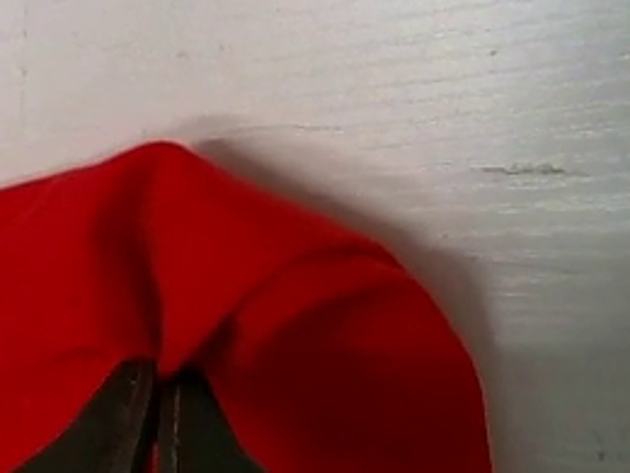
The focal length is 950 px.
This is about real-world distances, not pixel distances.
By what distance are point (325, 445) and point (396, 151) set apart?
0.149ft

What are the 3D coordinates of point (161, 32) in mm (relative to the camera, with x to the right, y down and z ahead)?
(-25, -33, 155)

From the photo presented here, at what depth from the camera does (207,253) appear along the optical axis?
14.6cm

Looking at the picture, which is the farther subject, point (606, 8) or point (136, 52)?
point (136, 52)

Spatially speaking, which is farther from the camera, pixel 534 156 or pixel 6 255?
pixel 6 255

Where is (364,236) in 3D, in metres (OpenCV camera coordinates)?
(0.007, 0.000, 0.142)

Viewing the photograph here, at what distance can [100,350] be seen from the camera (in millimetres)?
163

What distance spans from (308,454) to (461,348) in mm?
28

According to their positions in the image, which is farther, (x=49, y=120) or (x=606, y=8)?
(x=49, y=120)

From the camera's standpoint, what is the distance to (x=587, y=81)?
130 millimetres

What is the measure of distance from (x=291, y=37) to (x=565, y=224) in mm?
48

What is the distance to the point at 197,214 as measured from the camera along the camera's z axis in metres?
0.148

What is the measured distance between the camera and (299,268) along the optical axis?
5.50 inches

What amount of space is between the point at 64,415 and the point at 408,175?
8.2 cm

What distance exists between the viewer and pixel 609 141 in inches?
5.15

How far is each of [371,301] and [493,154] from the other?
2.7 centimetres

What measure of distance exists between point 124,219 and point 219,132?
21 millimetres

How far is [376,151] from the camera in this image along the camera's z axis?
14.5cm

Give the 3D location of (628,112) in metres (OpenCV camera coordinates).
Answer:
(0.040, -0.016, 0.129)

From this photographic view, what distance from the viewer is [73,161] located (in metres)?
0.169

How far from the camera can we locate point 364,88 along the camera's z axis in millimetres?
143
